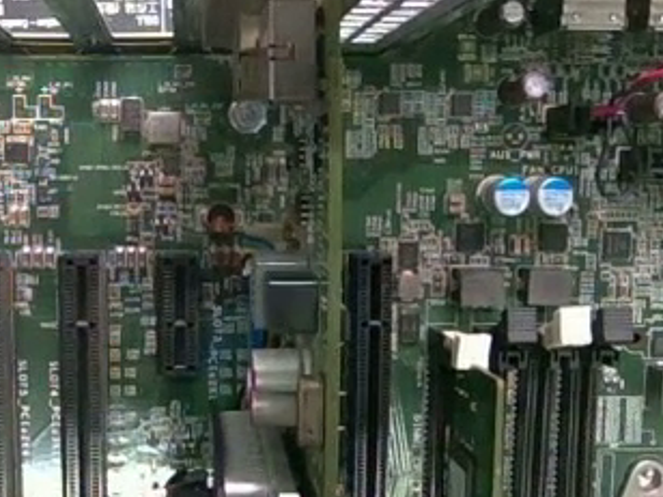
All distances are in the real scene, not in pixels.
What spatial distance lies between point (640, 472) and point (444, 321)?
0.058 m

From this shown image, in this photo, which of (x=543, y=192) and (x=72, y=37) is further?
(x=543, y=192)

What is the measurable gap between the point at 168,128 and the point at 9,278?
47 millimetres

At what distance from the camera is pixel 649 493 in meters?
0.205

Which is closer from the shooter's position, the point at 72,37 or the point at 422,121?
the point at 72,37

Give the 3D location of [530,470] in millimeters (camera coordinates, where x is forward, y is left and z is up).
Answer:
(198, -44, -50)

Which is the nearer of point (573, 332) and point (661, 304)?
point (573, 332)

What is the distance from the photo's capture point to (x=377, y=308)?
181mm

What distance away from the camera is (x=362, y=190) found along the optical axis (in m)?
0.188

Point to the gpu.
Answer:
[278,377]

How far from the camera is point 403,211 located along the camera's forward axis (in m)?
0.190

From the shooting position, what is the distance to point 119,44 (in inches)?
6.72

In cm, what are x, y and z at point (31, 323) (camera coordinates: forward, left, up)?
(17.7, 6.5, -1.6)

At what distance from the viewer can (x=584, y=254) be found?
0.650ft

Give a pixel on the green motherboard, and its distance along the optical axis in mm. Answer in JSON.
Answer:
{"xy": [61, 151], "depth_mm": 175}

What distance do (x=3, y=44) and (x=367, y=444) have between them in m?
0.114

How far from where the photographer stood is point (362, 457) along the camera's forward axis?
18.5 centimetres

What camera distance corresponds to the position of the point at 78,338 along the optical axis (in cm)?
17.6

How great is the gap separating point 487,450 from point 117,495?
80 mm
